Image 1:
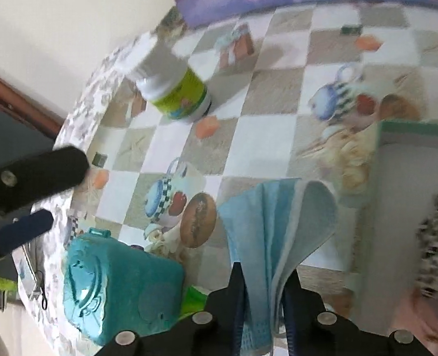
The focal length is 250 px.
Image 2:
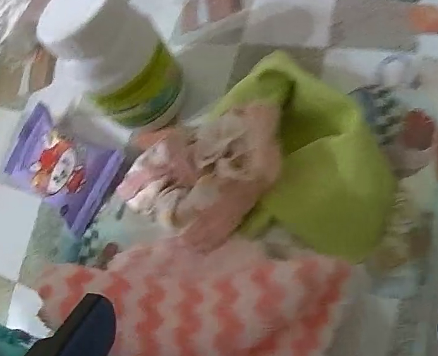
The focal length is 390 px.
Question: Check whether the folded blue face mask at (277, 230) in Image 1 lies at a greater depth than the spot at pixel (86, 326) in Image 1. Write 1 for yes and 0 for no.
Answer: 0

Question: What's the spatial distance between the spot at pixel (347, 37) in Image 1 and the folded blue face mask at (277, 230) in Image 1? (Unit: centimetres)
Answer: 25.7

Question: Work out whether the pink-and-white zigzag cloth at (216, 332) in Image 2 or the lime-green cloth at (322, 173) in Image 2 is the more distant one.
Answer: lime-green cloth

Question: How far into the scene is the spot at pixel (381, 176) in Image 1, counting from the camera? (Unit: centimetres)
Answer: 16.1

